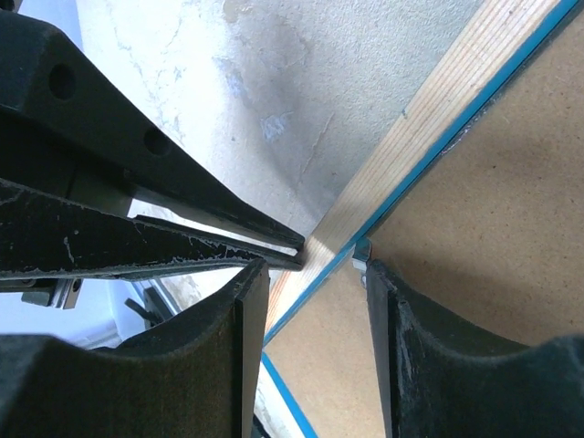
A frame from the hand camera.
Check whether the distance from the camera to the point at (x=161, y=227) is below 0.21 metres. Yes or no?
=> yes
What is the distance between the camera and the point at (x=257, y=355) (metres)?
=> Somewhere near 0.125 metres.
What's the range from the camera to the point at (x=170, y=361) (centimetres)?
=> 5.5 centimetres from the camera.
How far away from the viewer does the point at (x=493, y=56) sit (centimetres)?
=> Roughly 9.0 centimetres.
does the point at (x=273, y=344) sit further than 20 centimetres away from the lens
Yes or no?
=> yes
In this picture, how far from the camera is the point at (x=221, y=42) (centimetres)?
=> It's 21.4 centimetres away.
